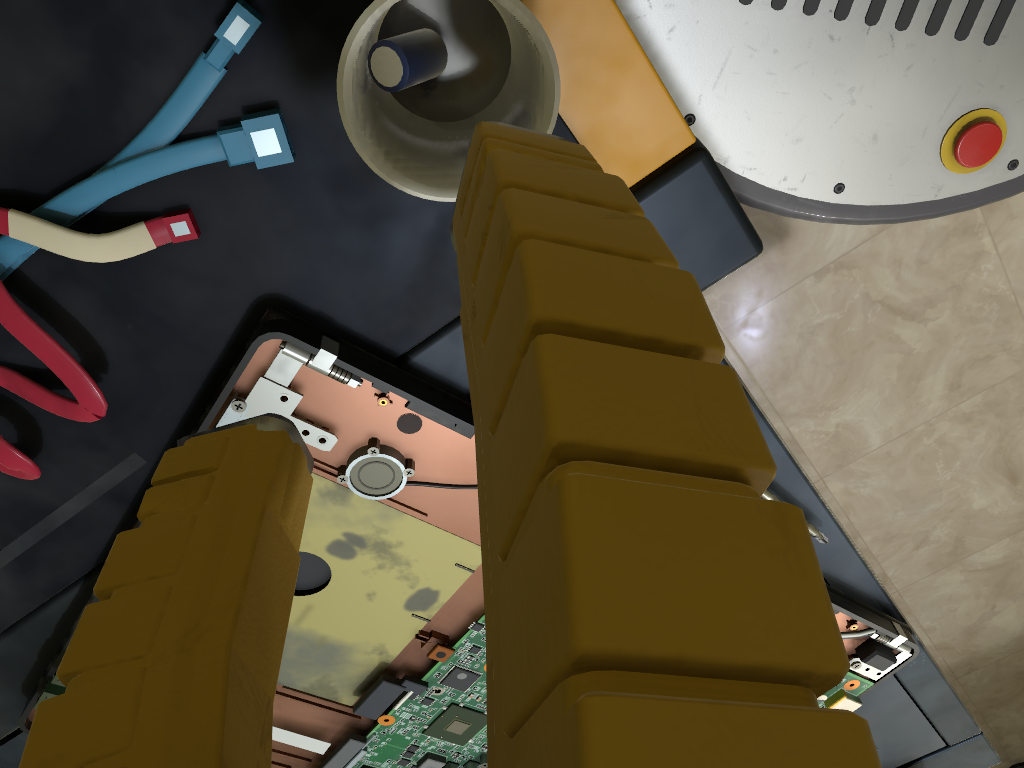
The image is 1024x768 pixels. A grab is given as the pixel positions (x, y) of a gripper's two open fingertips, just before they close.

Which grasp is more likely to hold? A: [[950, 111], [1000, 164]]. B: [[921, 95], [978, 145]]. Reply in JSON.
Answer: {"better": "A", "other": "finger_hits_object"}

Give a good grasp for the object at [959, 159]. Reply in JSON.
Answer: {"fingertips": [[944, 176], [1001, 105]]}

